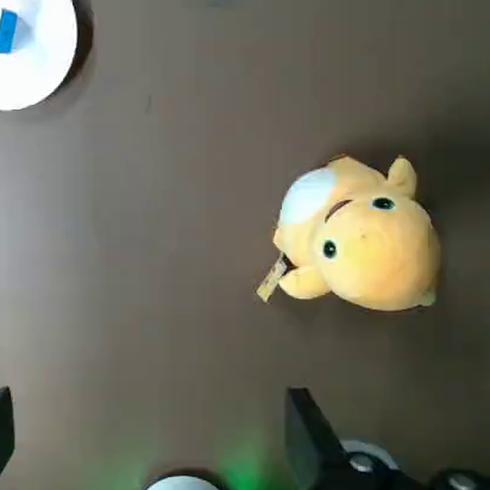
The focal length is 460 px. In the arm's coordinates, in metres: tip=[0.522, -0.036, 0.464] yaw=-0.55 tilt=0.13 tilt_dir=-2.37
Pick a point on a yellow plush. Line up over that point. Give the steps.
Yellow plush: at (358, 240)
Spot straight below the gripper: (184, 189)
Error right in the picture ≈ 0.153 m
Error up in the picture ≈ -0.012 m
Picture right, in the arm's axes = (cos(yaw), sin(yaw)) = (cos(-0.55), sin(-0.55)) = (0.853, -0.523)
Picture up, in the arm's axes = (-sin(yaw), cos(yaw)) = (0.523, 0.853)
Move = error right × picture right + error up × picture up = 0.153 × (0.853, -0.523) + (-0.012) × (0.523, 0.853) = (0.124, -0.090) m
Target = tip + move = (0.522, -0.036) + (0.124, -0.090) = (0.646, -0.126) m
Length of the move = √(0.124² + (-0.090)²) = 0.153 m
Lined up to begin with (within 0.02 m)? 0.153 ≥ 0.02, so no
